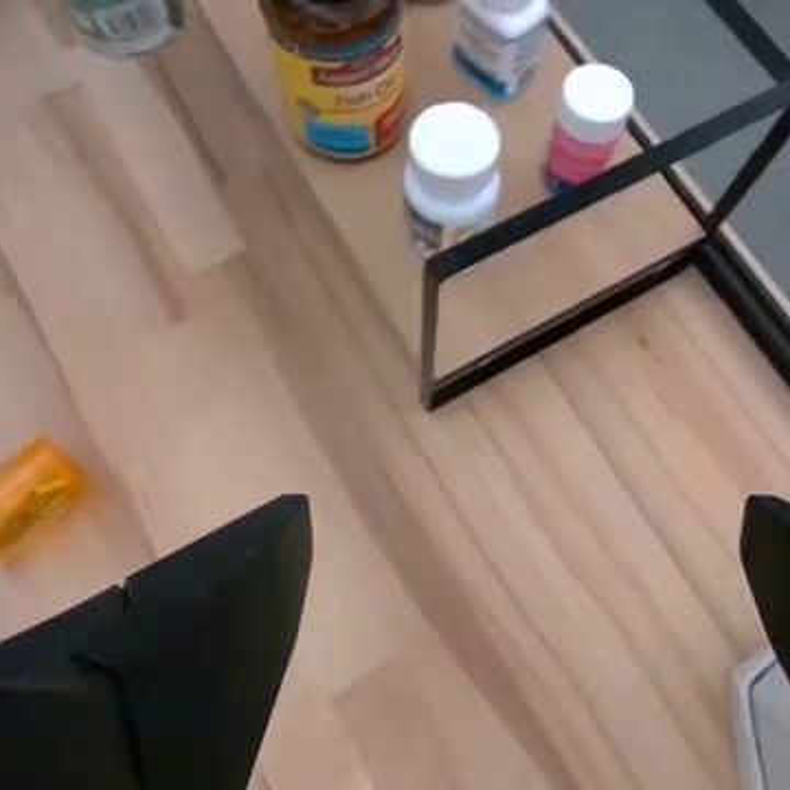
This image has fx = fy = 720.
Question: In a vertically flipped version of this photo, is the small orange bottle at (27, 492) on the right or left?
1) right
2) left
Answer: 2

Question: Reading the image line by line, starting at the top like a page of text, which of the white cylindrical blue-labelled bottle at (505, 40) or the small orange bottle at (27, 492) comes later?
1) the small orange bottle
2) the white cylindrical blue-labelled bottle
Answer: 1

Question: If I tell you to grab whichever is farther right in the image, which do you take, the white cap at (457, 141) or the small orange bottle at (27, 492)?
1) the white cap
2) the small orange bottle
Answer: 1

